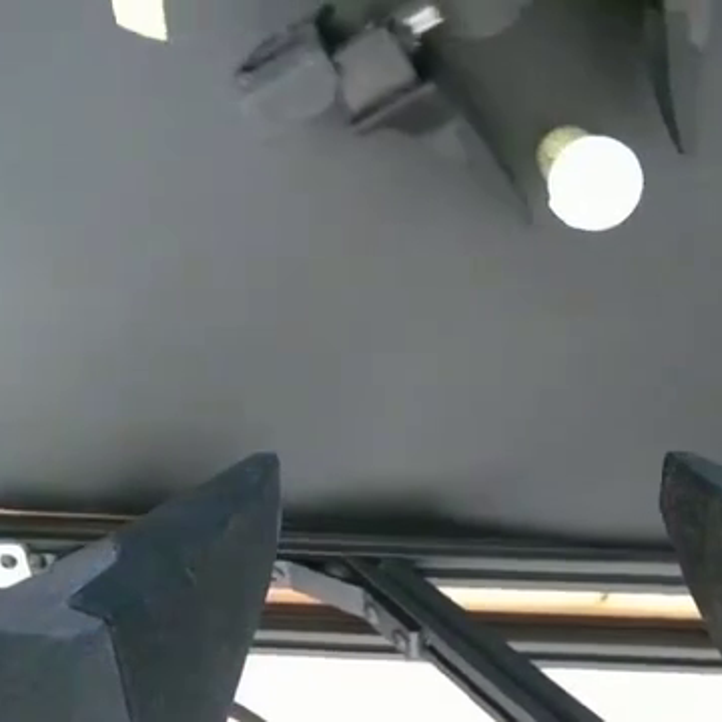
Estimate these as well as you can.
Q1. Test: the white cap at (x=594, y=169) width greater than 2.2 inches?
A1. No.

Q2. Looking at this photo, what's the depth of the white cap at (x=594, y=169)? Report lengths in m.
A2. Approximately 0.19 metres.

